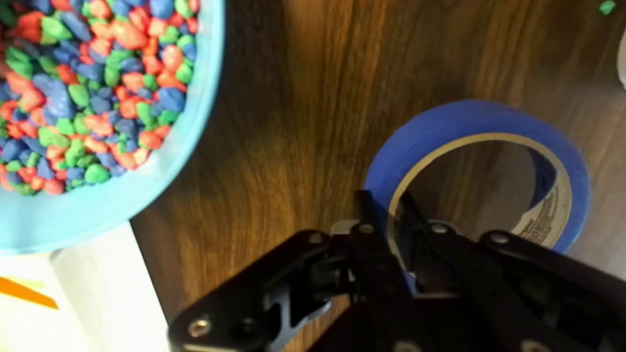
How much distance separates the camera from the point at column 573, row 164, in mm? 149 mm
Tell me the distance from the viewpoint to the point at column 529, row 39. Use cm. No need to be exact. 17 cm
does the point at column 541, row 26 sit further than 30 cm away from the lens No
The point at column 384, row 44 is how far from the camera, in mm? 167 mm
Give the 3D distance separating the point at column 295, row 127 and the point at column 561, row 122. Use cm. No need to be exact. 14 cm
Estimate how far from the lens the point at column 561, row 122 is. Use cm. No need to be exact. 19 cm
